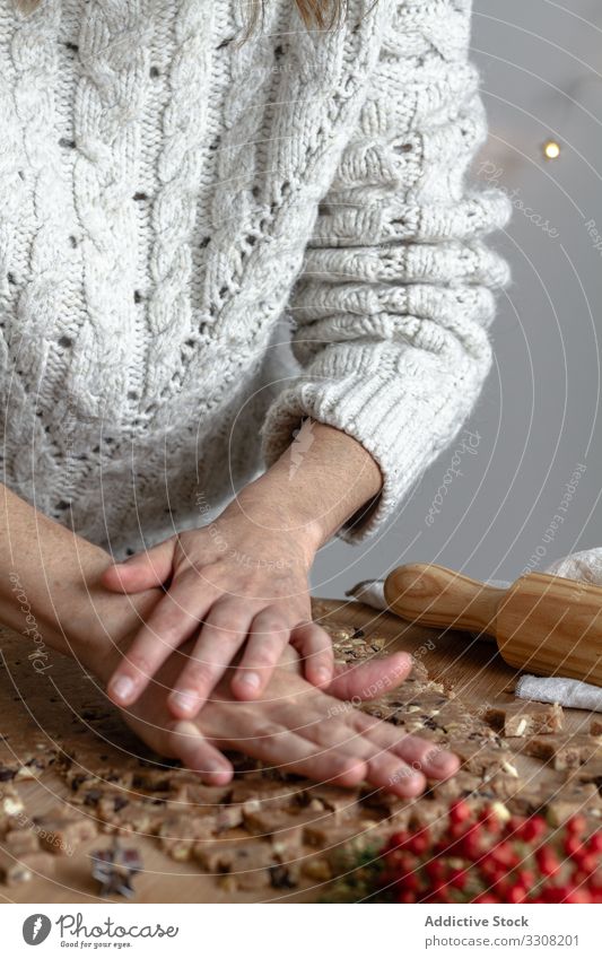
The rolling pin handle — how wide is it in reality? [mm] Use a full sentence.
From the image, the width of the rolling pin handle is estimated at 34mm.

Report the depth value at the rolling pin handle. [mm] Use a full sentence.
The rolling pin handle is at a depth of 855mm.

